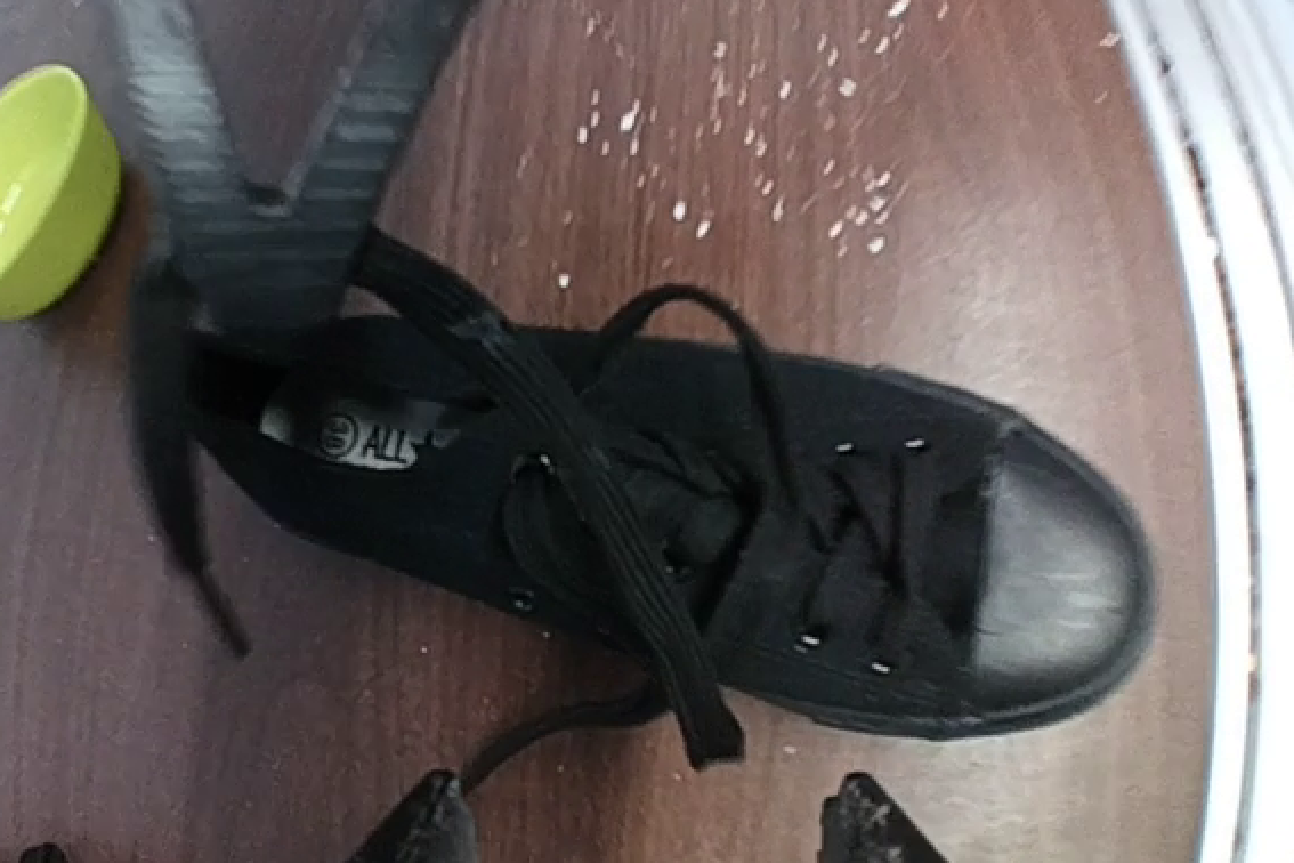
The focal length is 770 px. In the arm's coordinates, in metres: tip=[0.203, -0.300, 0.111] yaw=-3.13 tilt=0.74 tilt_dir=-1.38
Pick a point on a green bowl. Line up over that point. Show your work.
Green bowl: pixel (17, 211)
Going straight down, the gripper lands at: (706, 731)
Offset right in the image ≈ -0.303 m
Offset up in the image ≈ 0.189 m
Image right, in the arm's axes = (cos(yaw), sin(yaw)) = (cos(-3.13), sin(-3.13)) = (-1.000, -0.012)
Image up, in the arm's axes = (-sin(yaw), cos(yaw)) = (0.012, -1.000)
Move = offset right × image right + offset up × image up = -0.303 × (-1.000, -0.012) + 0.189 × (0.012, -1.000) = (0.305, -0.185) m
New position = tip + move = (0.203, -0.300) + (0.305, -0.185) = (0.508, -0.485) m
Length of the move = √(0.305² + (-0.185)²) = 0.357 m
Lined up before moving (within 0.02 m)? 0.357 ≥ 0.02, so no
